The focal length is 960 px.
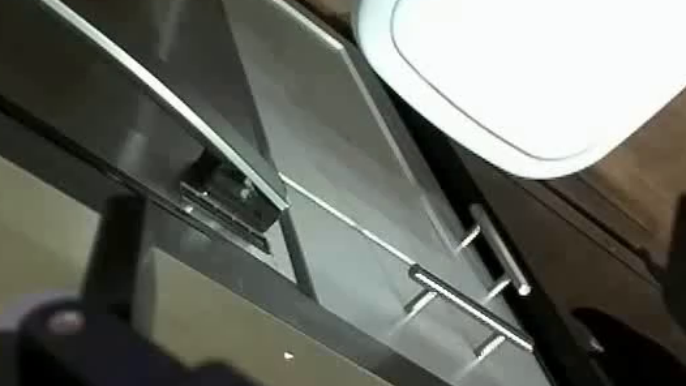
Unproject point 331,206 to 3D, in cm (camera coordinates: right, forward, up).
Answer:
(-1.0, 71.9, -1.0)

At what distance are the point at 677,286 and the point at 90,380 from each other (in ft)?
0.346

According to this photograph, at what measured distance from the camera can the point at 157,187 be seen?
19.85 inches

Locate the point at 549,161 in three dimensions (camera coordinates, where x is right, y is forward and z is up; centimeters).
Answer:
(18.9, 91.3, 3.1)

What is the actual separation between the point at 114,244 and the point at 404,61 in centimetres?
70.3

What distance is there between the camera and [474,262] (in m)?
0.891

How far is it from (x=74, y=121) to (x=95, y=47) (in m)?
0.088

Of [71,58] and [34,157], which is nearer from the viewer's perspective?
[34,157]

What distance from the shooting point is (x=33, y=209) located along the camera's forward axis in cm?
42.8

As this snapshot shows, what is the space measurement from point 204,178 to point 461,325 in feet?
0.857

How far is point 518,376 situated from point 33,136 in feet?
1.411

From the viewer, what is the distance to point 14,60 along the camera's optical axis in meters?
0.486

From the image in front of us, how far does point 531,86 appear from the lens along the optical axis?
867mm

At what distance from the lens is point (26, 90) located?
0.473 m

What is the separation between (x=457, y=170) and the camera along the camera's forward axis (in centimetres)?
103.7

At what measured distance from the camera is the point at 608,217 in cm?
173.2

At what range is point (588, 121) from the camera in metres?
0.900

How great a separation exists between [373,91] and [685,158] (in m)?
0.760

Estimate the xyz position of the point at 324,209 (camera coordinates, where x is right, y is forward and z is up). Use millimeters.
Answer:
(-15, 700, -11)
